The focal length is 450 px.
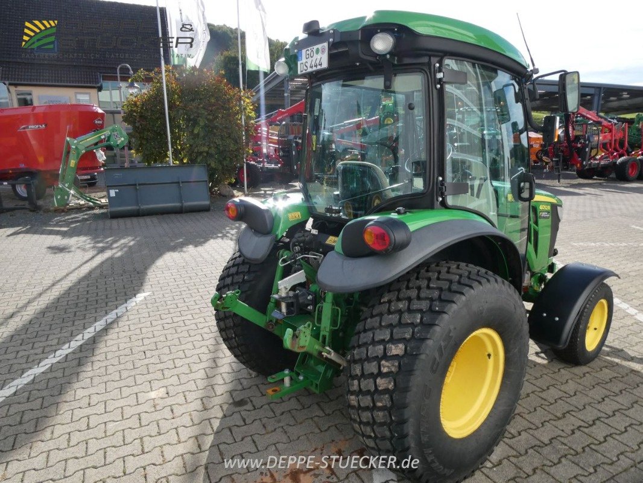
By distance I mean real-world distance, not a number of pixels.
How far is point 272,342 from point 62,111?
11.1 m

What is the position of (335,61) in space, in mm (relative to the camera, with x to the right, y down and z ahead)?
(78, -994, 2512)

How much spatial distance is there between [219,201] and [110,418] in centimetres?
951

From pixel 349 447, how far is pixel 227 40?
4807 centimetres

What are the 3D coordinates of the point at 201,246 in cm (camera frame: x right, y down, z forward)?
(-195, 7, 740)

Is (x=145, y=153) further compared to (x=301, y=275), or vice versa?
(x=145, y=153)

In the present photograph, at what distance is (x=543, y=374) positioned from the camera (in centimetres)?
327

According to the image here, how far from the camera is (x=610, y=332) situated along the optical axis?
3.96 meters

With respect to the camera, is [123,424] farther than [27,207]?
No

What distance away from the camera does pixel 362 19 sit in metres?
2.28

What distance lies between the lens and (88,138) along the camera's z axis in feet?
34.1

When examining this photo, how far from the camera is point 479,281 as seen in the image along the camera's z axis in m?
2.13

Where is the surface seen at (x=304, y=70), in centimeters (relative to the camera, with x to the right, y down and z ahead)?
(-9, -97, 258)

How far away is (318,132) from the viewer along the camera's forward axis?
9.68ft

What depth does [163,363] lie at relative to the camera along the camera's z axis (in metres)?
3.54

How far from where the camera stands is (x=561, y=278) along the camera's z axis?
125 inches

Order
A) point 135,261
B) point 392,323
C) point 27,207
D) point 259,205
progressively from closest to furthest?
1. point 392,323
2. point 259,205
3. point 135,261
4. point 27,207

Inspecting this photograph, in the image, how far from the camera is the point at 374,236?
1966 millimetres

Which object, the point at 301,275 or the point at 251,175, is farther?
the point at 251,175

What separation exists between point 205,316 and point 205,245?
3.13m

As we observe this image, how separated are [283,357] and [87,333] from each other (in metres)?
2.07

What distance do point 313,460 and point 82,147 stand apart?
10000 millimetres

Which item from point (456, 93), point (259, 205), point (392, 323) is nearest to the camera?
point (392, 323)
